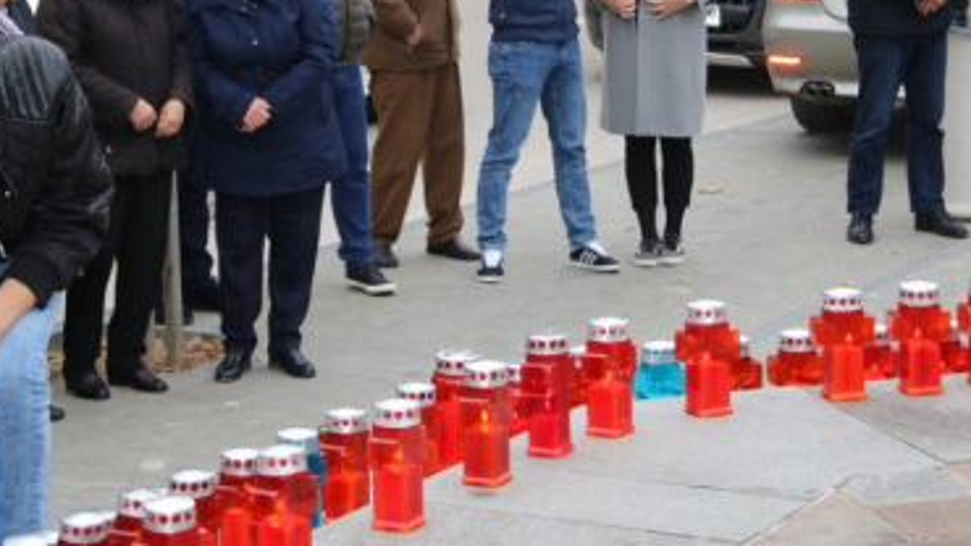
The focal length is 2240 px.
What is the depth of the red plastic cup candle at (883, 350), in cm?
701.6
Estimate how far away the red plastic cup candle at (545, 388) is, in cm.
618.0
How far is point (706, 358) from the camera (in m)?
6.648
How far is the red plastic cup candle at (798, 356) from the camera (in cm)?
695.7
